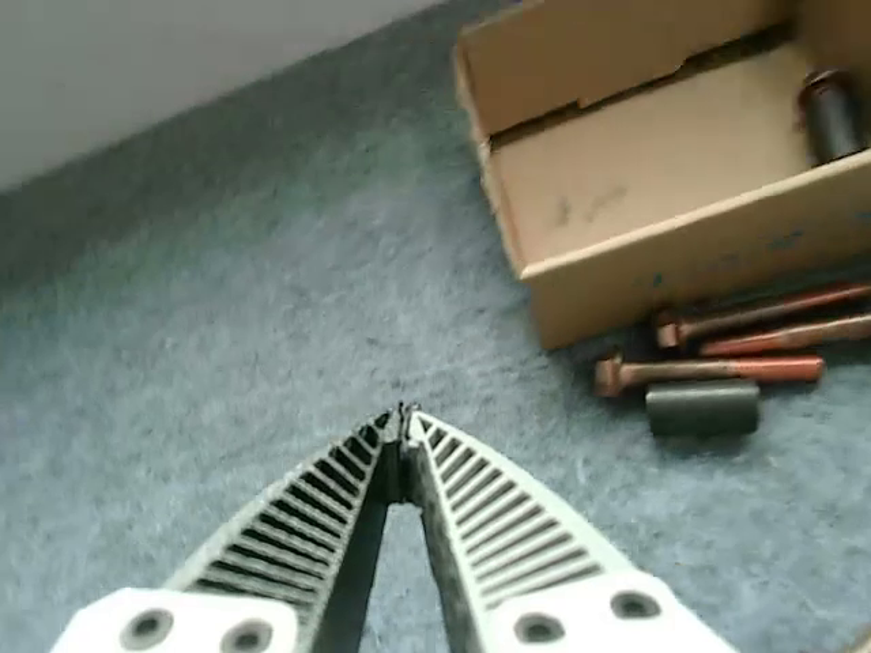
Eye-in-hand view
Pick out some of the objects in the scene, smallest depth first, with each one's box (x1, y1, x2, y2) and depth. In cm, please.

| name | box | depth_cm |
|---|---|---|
| black metal cylinder | [646, 378, 759, 438] | 20.2 |
| black metal cylinder | [799, 71, 868, 165] | 24.4 |
| cardboard box | [456, 0, 871, 348] | 28.5 |

